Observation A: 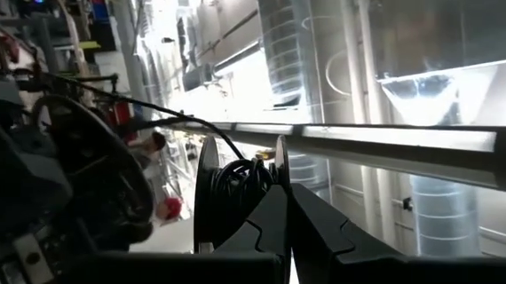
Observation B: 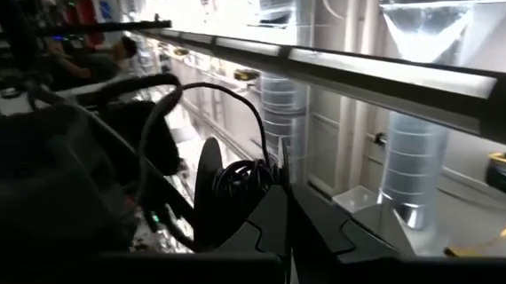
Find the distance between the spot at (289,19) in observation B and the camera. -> 2.45m.
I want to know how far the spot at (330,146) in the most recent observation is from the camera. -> 2.85m.
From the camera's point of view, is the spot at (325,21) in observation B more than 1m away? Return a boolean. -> True
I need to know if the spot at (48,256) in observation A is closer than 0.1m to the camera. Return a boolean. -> False
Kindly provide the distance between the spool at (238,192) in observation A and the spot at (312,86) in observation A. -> 2.62m.
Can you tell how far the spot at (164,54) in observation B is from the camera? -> 5.67m.
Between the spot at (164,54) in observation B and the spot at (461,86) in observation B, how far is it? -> 5.52m.
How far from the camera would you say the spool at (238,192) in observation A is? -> 0.13m.
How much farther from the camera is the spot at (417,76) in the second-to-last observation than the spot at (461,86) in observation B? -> 0.44m.
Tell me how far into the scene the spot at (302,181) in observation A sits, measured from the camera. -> 2.85m.
